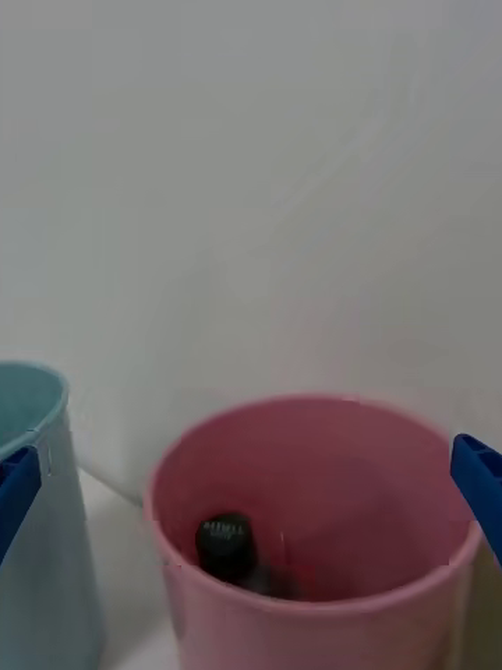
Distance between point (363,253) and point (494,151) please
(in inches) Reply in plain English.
Taking depth into account, point (363,253) and point (494,151) are 3.6 in apart.
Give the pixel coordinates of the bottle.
(232,549)
